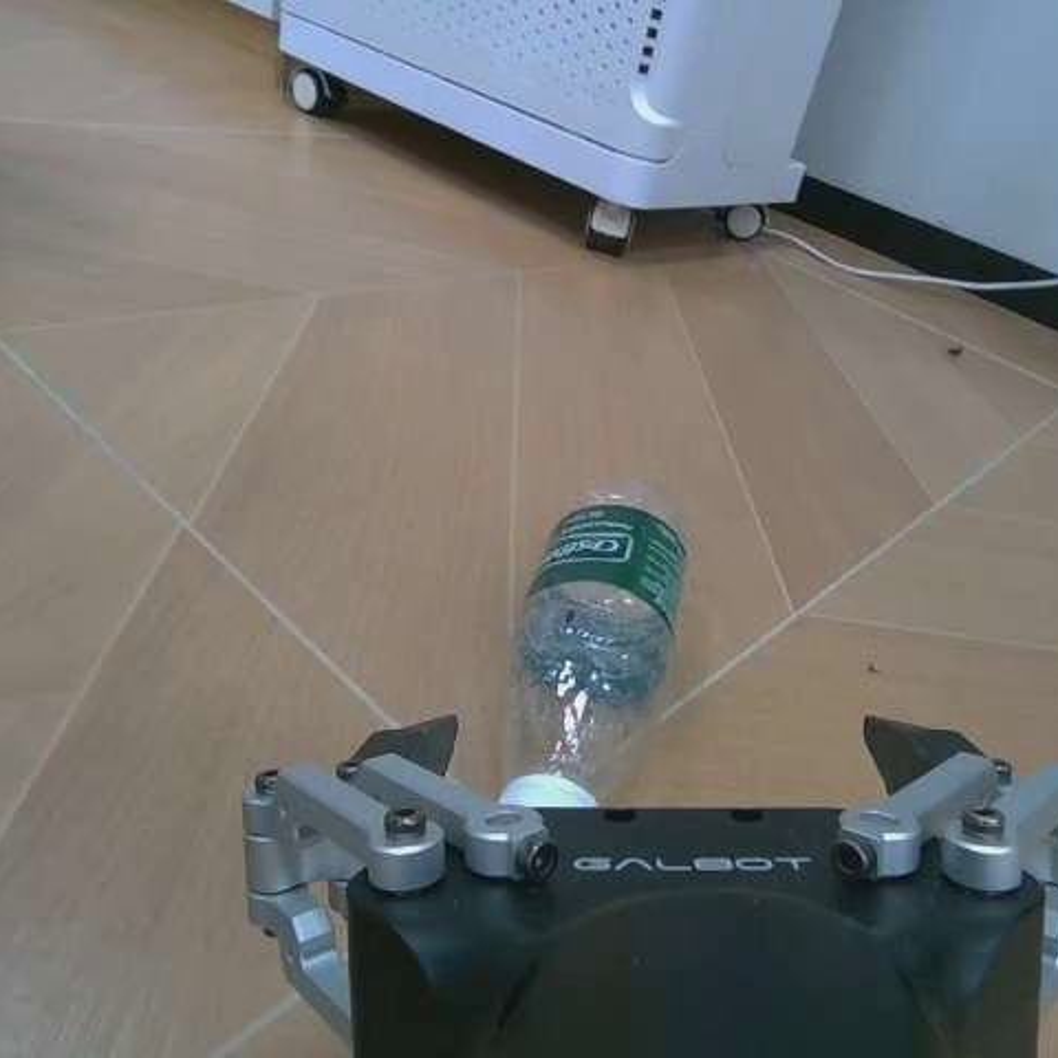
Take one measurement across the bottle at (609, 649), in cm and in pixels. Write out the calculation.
Real size ~ 5.6 cm
Edge pixels: (516, 635), (669, 659)
Apparent size = sqrt((669 - 516)**2 + (659 - 635)**2) = 155 px
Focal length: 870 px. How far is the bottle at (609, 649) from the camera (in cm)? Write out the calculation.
Depth = focal length * real size / apparent size = 870 * 5.6 / 155 = 31.4 cm
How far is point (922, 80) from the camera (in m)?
1.075
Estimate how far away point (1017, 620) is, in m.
0.478
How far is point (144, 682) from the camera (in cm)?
30.1
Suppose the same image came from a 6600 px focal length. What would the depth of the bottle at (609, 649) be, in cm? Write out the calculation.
Depth = focal length * real size / apparent size = 6600 * 5.6 / 155 = 238.5 cm
